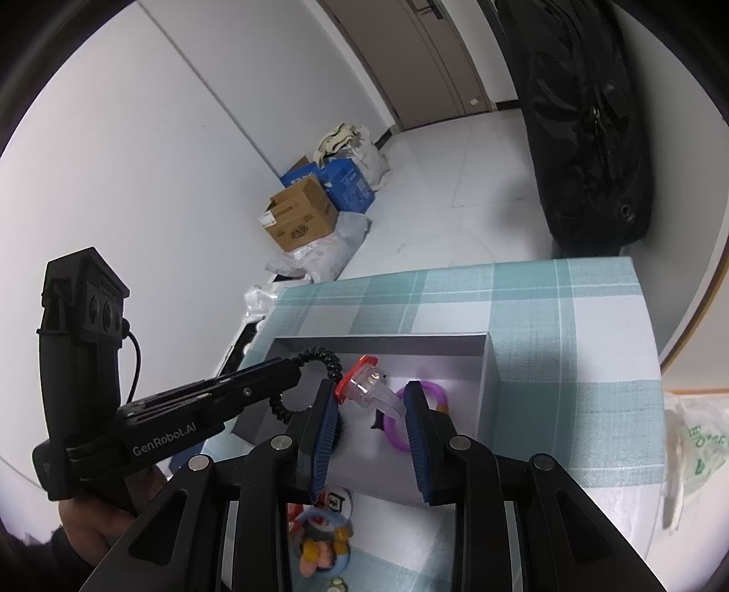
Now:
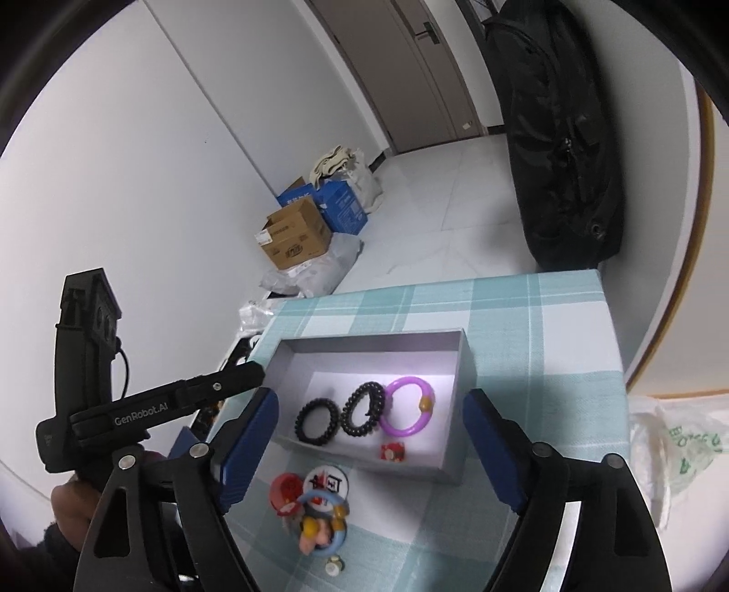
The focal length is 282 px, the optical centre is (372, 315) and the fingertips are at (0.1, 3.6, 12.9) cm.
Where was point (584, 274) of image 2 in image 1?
[617, 262]
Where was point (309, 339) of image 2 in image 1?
[306, 339]
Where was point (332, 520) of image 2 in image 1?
[334, 542]
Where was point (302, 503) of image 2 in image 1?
[302, 523]
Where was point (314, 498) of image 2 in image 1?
[315, 517]
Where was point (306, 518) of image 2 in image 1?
[306, 538]
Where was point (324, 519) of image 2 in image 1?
[326, 541]
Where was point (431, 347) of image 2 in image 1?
[453, 352]
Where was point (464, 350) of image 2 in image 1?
[488, 355]
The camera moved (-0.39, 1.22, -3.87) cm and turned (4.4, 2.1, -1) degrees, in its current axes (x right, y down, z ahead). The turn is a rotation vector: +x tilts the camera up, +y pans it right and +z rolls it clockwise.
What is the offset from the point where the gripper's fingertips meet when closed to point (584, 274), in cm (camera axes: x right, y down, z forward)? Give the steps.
Match in image 1: (617, 262)
Lens distortion: too large to triangulate
Estimated depth ≈ 22.6 cm
Right of the camera ≈ 21.8 cm
Down from the camera ≈ -4.3 cm
Offset = (right, down, depth) − fingertips = (21.8, -4.3, 22.6) − (0.1, 3.6, 12.9) = (21.7, -7.9, 9.7) cm
Is that point where the fingertips would close? no
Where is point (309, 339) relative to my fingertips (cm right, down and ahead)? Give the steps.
Match in image 1: (306, 339)
Lens distortion: small
Corrected for the turn = (306, 339) rotated by (-4.4, -2.1, 1) degrees = (294, 360)
Disparity in y = 360 − 339 = 21 px
Pixels from centre = 360 − 315 = 45 px
Depth = (focal length × move down − pixels from centre × move ahead) ÷ disparity = (282 × 1.22 − 45 × (-3.87)) ÷ 21 = (344.04 − (-174.15)) ÷ 21 = 518.19 ÷ 21 = 24.7 cm
Right of the camera ≈ -5.7 cm
Down from the camera ≈ 2.2 cm
Offset = (right, down, depth) − fingertips = (-5.7, 2.2, 24.7) − (0.1, 3.6, 12.9) = (-5.8, -1.4, 11.8) cm
Is that point where the fingertips would close? no
